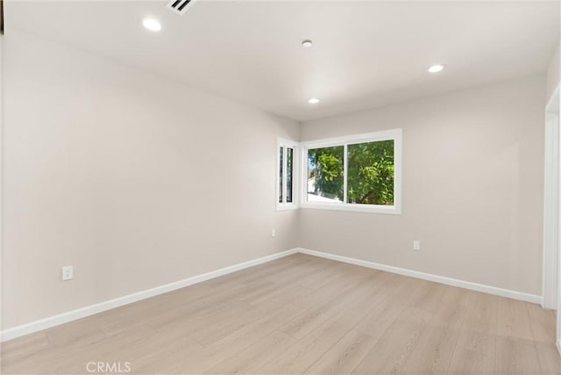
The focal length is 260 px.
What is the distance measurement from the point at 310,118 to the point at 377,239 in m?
2.37

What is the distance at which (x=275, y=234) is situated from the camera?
447cm

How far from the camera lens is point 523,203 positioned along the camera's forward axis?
9.42 ft

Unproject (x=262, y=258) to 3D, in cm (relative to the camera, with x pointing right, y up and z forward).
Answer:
(-29, -116, 423)

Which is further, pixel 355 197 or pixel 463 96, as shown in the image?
pixel 355 197

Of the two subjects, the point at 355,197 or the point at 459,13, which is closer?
the point at 459,13

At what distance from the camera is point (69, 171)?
92.2 inches

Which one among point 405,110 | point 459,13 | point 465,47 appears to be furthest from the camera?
point 405,110

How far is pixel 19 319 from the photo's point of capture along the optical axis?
2105mm

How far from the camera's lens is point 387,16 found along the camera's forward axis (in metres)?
1.88

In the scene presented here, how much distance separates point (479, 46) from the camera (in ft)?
7.43

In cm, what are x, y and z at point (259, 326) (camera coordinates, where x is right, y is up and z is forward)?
(-18, -124, 231)

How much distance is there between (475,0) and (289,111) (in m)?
2.84

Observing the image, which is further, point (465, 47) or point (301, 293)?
point (301, 293)

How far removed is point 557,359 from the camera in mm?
1872

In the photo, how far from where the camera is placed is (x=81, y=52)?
7.86 ft

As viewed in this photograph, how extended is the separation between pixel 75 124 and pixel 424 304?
3.91 metres

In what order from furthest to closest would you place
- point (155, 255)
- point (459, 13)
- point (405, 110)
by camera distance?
1. point (405, 110)
2. point (155, 255)
3. point (459, 13)

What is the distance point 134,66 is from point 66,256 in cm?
197

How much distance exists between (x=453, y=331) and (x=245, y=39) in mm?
3073

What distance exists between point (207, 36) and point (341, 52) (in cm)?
120

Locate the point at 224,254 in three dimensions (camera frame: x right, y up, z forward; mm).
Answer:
(-794, -950, 3676)

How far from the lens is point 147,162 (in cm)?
287
